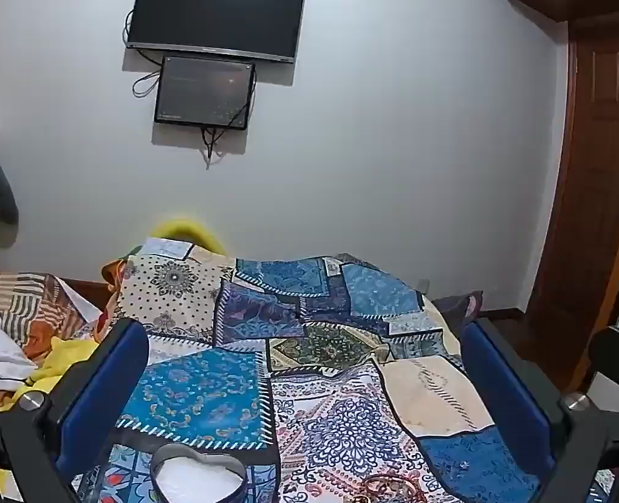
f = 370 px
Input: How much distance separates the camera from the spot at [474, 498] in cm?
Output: about 28 centimeters
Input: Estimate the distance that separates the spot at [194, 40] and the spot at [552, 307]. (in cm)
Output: about 240 centimeters
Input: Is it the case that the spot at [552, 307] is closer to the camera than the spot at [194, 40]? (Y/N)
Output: N
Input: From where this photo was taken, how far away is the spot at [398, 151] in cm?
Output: about 175 centimeters
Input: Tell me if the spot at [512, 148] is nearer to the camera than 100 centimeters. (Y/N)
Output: N
